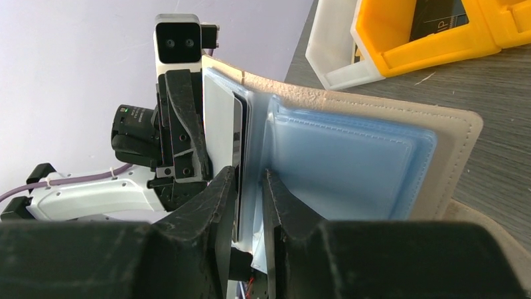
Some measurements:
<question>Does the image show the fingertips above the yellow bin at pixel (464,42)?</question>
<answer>Nope.</answer>
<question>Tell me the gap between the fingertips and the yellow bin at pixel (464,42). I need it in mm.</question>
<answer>I'd put it at 216 millimetres.</answer>
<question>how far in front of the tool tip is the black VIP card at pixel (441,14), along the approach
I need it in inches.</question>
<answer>About 8.0 inches along the axis.</answer>
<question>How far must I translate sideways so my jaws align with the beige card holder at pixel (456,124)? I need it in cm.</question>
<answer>7.3 centimetres to the right, more or less.</answer>
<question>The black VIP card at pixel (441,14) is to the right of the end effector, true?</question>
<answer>yep</answer>
